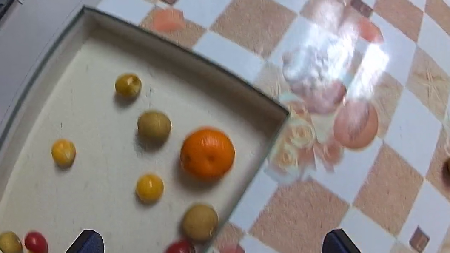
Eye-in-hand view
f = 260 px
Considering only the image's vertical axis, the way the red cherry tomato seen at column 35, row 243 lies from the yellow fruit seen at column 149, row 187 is down.
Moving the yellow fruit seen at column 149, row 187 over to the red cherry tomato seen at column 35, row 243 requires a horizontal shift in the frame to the left.
